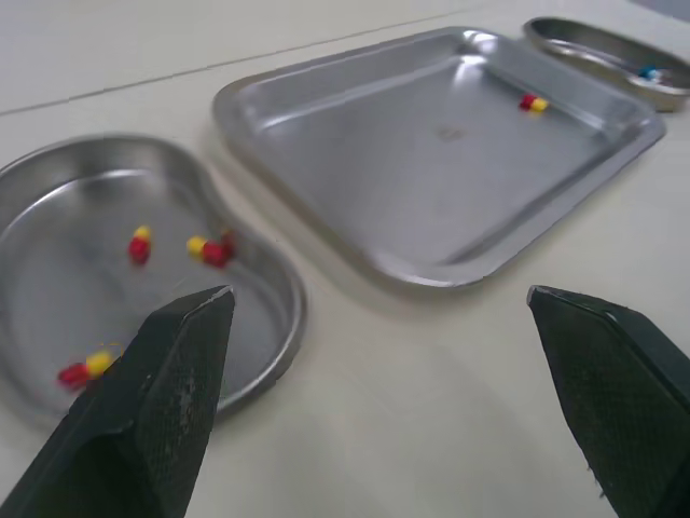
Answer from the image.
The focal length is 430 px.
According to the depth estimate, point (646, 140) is 0.305 m from the camera.
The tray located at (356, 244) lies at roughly 0.193 m from the camera.
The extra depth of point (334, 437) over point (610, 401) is 0.088 m.
